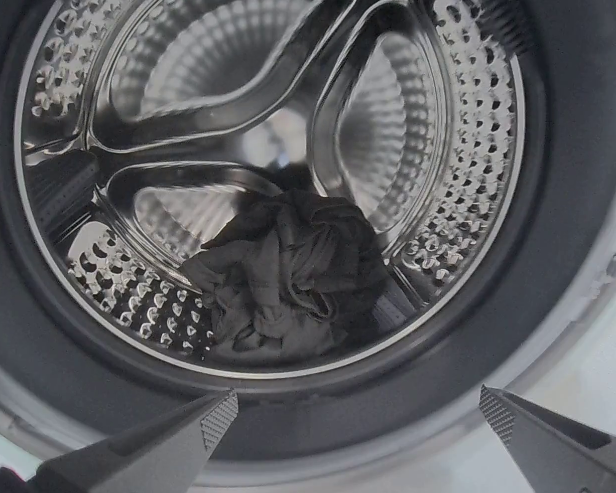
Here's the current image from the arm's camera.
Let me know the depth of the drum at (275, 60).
Approx. 259 mm.
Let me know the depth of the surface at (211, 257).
Approx. 245 mm.
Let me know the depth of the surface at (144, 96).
Approx. 265 mm.
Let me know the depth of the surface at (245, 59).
Approx. 259 mm.
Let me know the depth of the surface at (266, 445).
Approx. 144 mm.
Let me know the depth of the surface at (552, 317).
Approx. 99 mm.
